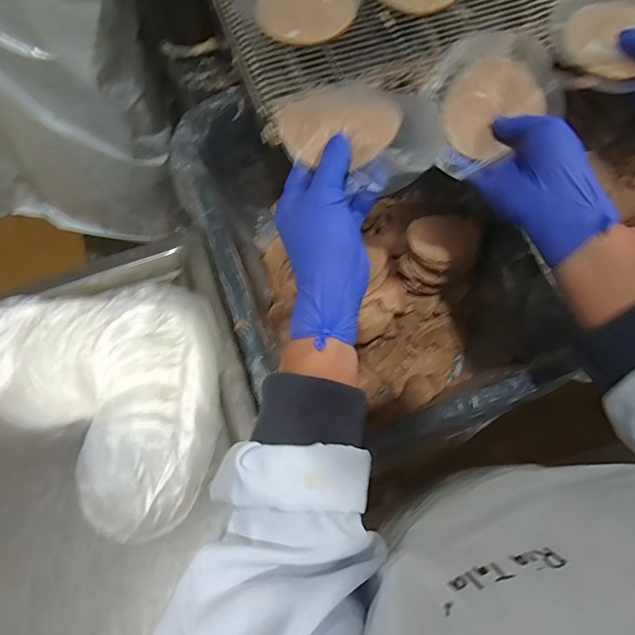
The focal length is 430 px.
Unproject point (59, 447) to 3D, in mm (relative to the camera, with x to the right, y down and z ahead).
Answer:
(-269, 135, 449)

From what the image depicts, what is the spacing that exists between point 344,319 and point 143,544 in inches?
12.39

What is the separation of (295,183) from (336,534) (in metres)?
0.237

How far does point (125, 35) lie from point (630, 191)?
768 mm

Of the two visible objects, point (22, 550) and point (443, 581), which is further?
point (22, 550)

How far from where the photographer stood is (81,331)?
47.9 cm

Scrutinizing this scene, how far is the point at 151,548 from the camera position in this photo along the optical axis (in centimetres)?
41.8

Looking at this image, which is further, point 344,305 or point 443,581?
point 344,305

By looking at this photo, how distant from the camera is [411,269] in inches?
22.86

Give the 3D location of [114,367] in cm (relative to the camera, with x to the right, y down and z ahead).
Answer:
(-21.7, 5.3, 46.0)

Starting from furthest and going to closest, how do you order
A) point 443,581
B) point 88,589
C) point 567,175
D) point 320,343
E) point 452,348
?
point 452,348, point 88,589, point 567,175, point 320,343, point 443,581

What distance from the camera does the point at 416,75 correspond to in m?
0.376

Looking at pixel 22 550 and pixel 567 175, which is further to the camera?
pixel 22 550

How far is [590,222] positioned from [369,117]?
0.172m

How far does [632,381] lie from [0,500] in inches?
22.53

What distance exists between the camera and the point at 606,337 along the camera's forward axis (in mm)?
320

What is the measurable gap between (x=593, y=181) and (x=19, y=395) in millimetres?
557

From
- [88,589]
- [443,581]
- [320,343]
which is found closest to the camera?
[443,581]

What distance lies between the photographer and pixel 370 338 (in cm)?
58.6

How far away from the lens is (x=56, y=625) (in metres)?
0.394

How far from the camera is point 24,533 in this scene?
42.6 cm

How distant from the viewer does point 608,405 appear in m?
0.314

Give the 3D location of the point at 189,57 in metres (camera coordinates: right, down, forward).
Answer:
(-0.199, -0.404, 0.669)
